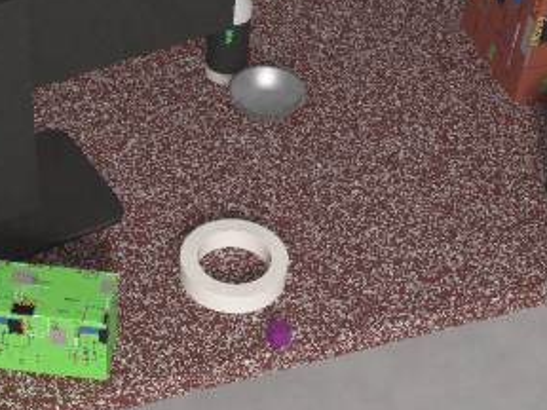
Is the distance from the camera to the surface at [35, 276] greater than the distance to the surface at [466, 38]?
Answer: no
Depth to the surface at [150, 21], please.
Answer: 1.30 metres
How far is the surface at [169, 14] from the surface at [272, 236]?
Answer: 0.25 metres
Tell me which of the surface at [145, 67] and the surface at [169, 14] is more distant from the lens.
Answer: the surface at [145, 67]
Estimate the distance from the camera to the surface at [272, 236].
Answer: 1.32 metres
